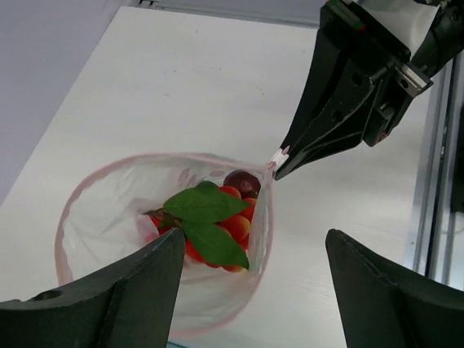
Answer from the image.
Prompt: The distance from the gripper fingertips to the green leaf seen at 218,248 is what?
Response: Close to 20.1 cm.

